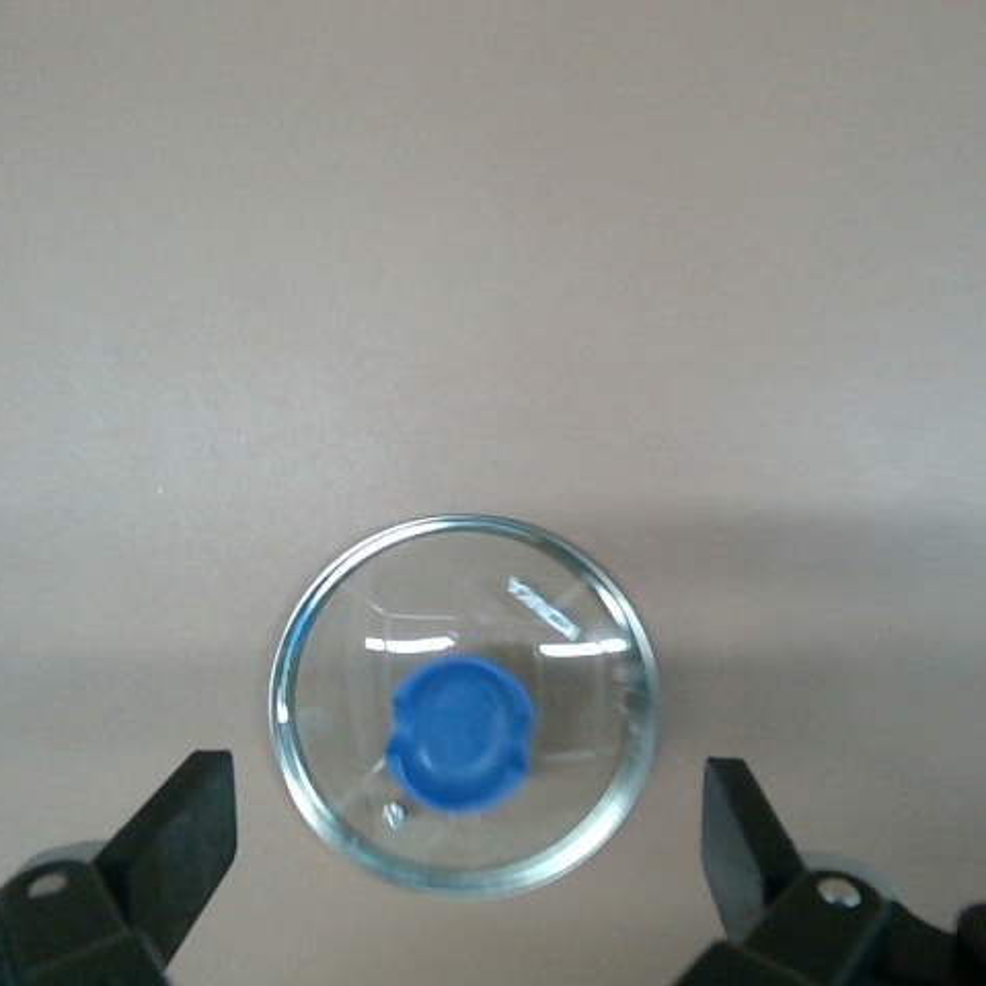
L/R of the lid at 465,668 w.r.t. gripper = left
forward reach from the jaw tips to the lid at 465,668 = 14.4cm
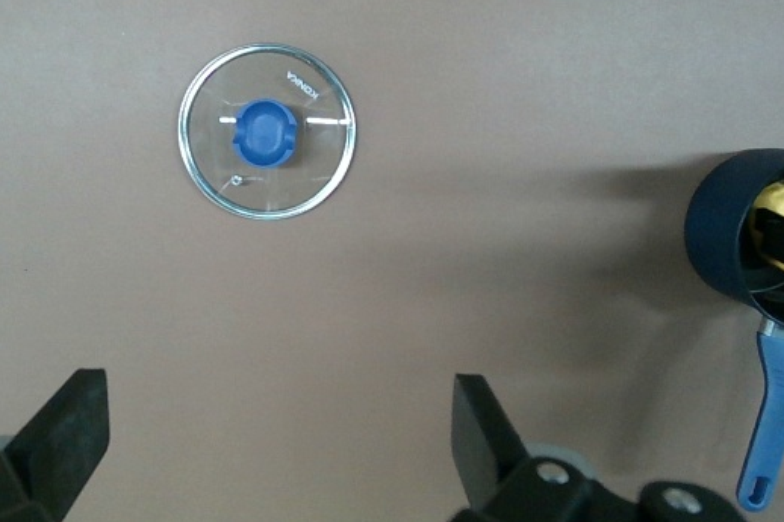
L/R of the blue knob at 264,141 w.r.t. gripper = left
forward reach from the jaw tips to the blue knob at 264,141 = 36.5cm
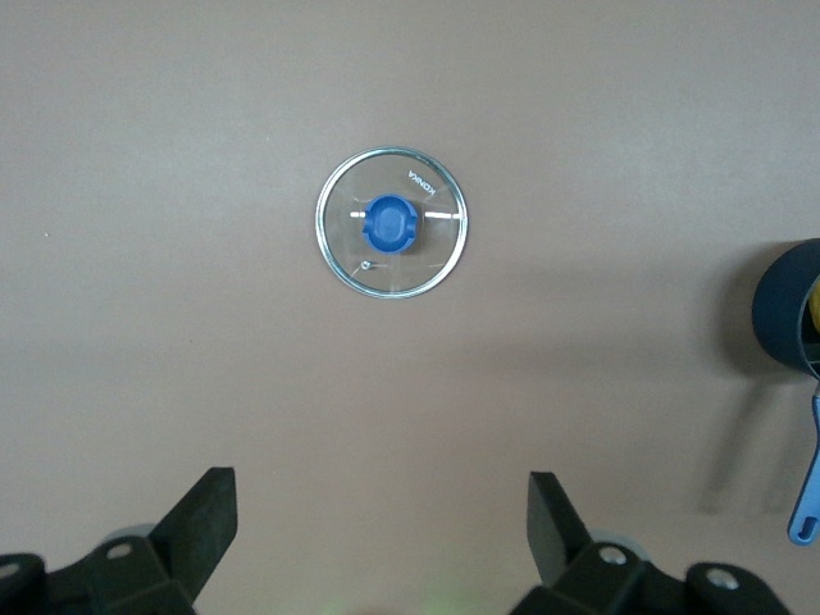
forward reach from the jaw tips to the blue knob = 36.2cm
